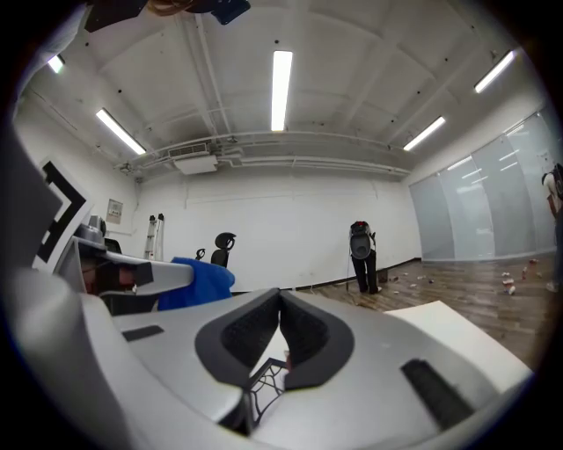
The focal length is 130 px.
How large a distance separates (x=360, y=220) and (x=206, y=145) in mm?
3989

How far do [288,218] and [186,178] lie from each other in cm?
291.4

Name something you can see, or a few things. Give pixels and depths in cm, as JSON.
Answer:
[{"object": "blue cloth", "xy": [199, 281], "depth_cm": 14.1}]

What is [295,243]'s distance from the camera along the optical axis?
9.711 ft

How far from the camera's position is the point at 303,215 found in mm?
3086

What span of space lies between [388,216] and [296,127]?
11.710ft

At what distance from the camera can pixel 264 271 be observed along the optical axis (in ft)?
9.185

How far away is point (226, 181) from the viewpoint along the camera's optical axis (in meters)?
3.076

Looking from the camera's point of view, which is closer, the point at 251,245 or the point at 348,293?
the point at 348,293

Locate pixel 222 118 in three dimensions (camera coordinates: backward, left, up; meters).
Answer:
(-2.234, 1.259, 2.225)

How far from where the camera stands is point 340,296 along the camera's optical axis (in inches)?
83.76

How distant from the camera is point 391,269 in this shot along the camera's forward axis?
2918mm

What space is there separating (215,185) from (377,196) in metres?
4.505

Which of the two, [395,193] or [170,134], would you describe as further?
[395,193]

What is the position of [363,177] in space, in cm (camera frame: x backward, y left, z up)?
(-345.0, -245.1, 133.2)

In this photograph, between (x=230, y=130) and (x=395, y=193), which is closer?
(x=230, y=130)

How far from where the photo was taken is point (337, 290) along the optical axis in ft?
8.016

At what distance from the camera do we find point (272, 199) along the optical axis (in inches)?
121.68
